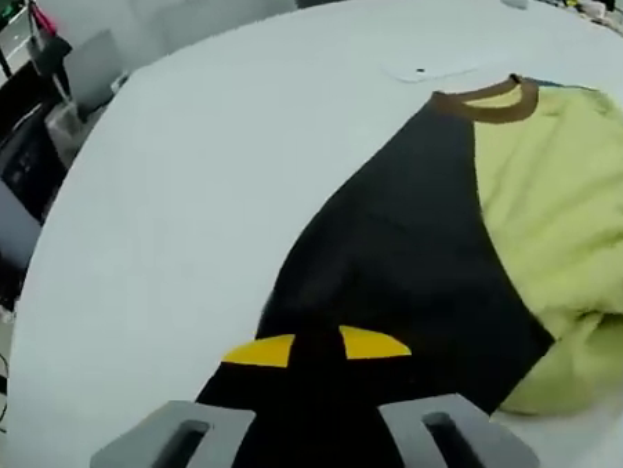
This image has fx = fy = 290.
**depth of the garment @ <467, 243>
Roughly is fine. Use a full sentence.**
The distance between the lens and the garment @ <467, 243> is 135 millimeters.

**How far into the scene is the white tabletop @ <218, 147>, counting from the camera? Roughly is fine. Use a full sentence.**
In this image, the depth of the white tabletop @ <218, 147> is roughly 254 millimeters.

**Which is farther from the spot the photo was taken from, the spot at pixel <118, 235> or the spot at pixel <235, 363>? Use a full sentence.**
Of the spot at pixel <118, 235> and the spot at pixel <235, 363>, the one with the larger depth is the spot at pixel <118, 235>.

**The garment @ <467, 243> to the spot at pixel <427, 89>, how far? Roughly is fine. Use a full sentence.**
The distance from the garment @ <467, 243> to the spot at pixel <427, 89> is 194 millimeters.

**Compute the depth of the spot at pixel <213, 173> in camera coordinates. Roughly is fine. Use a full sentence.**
The estimated depth of the spot at pixel <213, 173> from the camera is 230 millimeters.

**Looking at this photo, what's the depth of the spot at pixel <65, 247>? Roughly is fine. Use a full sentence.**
From the lens, the spot at pixel <65, 247> is about 216 millimeters away.

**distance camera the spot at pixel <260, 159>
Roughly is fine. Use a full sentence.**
The spot at pixel <260, 159> lies at roughly 229 millimeters from the camera.

